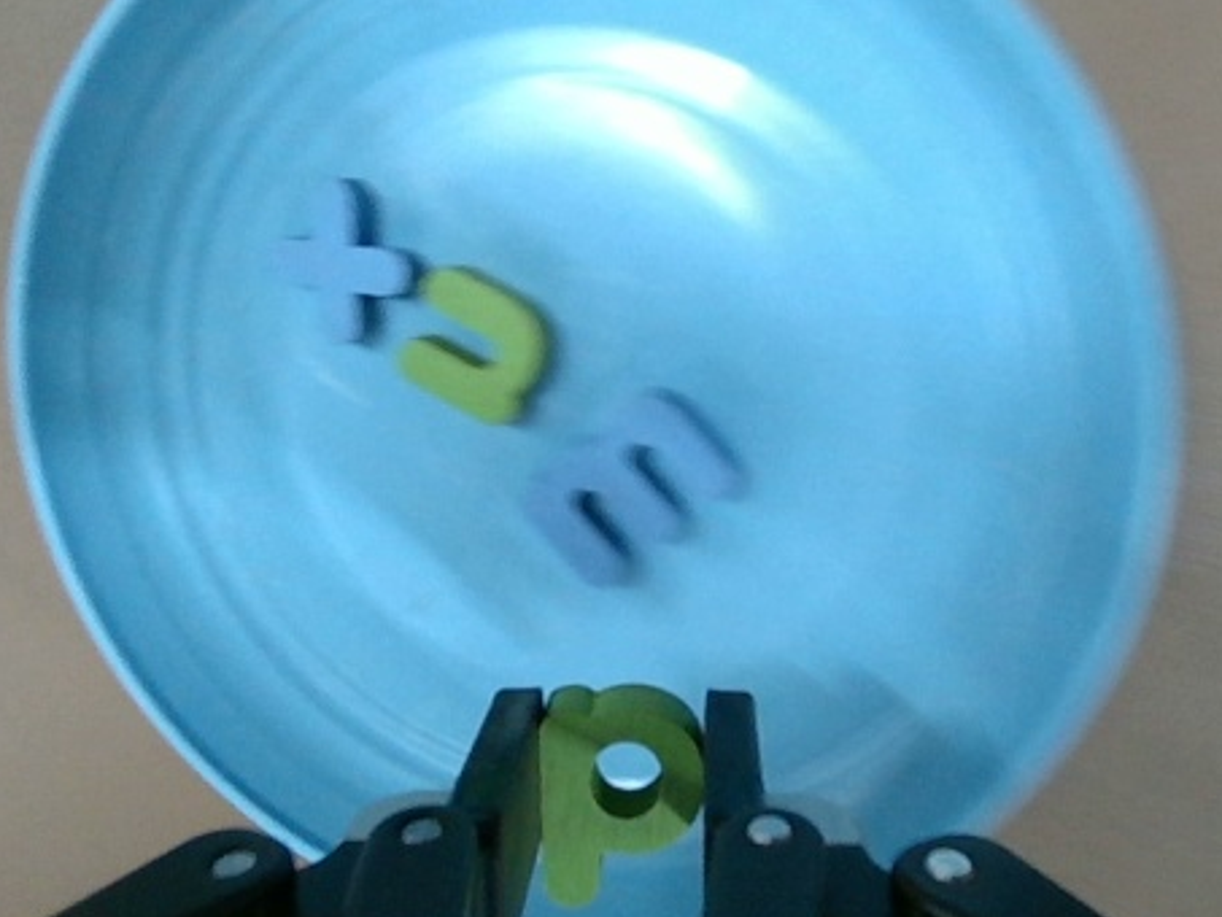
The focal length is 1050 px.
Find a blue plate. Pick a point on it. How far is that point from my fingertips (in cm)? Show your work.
Where the fingertips would meet: at (620, 789), depth ≈ 16.4 cm
Blue plate: at (548, 138), depth ≈ 18.3 cm
Ahead = object depth - fingertip depth = 18.3 - 16.4 = 1.9 cm
Right of the fingertips ≈ -1.4 cm
Down from the fingertips ≈ -10.7 cm
Straight-line distance = sqrt(ahead^2 + right^2 + down^2) = sqrt(1.9^2 + (-1.4)^2 + (-10.7)^2) = 11.0 cm
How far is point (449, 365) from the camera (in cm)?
19.0
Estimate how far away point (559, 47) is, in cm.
17.8
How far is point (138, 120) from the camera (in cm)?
18.1
